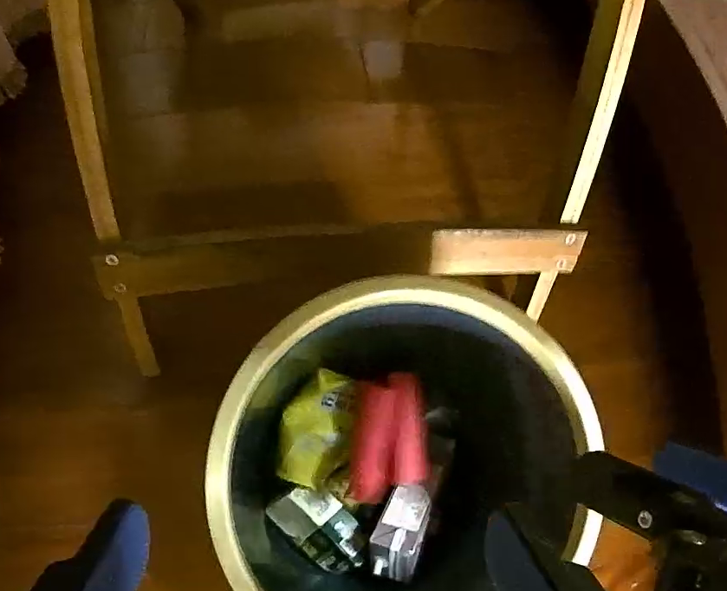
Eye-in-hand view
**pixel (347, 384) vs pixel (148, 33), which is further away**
Pixel (148, 33)

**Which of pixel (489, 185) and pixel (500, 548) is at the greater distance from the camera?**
Pixel (489, 185)

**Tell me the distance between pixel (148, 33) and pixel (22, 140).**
23.6cm

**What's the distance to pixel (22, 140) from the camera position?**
54.2cm

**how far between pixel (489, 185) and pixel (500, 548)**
58.7cm

